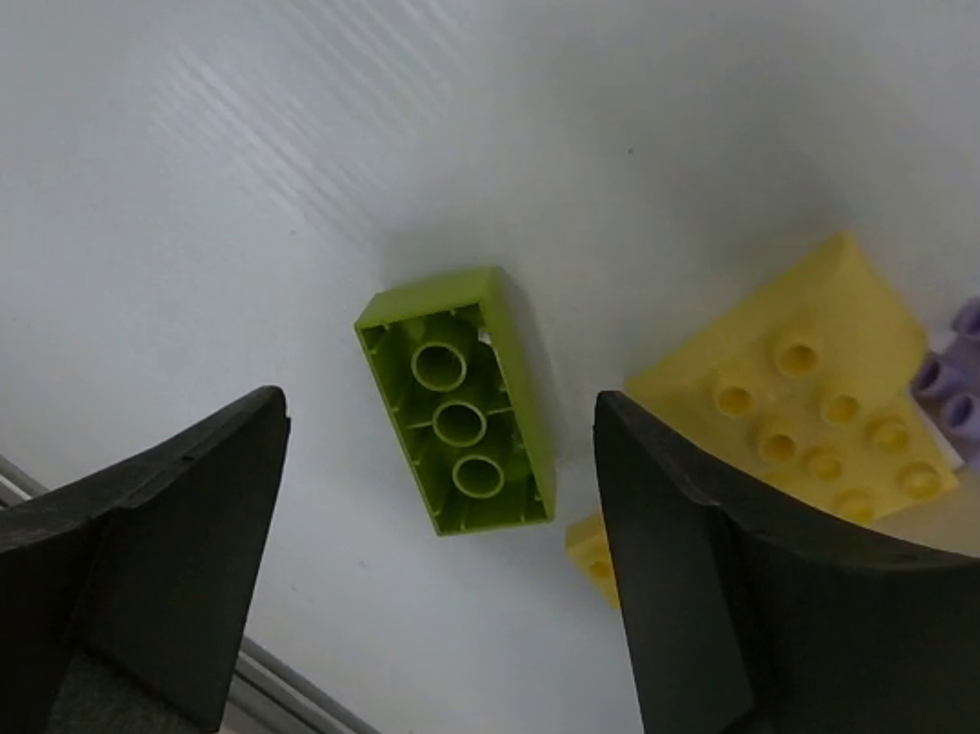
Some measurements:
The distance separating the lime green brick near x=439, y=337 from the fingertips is 19 mm.
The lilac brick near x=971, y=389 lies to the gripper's right.
